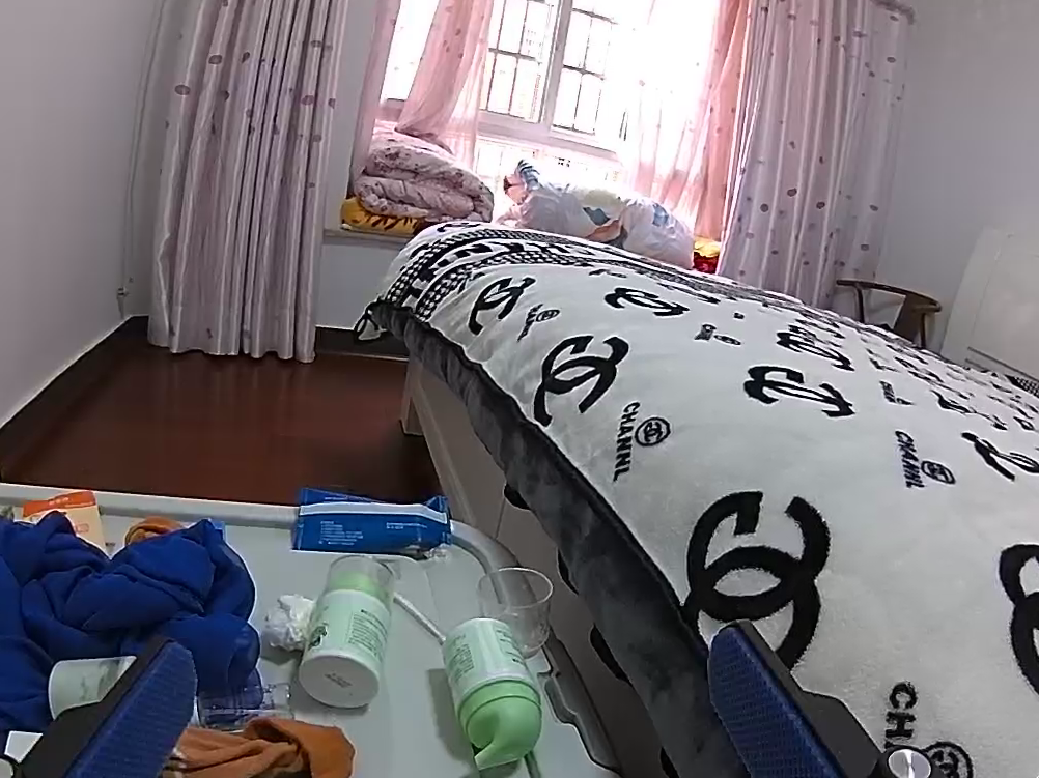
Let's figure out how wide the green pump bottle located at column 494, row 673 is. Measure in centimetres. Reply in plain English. Just about 4.6 cm.
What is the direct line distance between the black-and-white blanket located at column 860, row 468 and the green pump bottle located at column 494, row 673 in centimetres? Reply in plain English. Estimated: 23.8 cm.
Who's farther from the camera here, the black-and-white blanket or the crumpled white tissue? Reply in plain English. The crumpled white tissue, it's more distant.
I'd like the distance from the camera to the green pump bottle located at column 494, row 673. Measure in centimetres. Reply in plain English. About 32.8 cm.
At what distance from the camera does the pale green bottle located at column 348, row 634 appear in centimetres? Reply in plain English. 34.1 cm or so.
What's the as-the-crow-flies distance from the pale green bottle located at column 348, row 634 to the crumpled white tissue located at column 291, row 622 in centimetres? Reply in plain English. I get 5.3 cm.
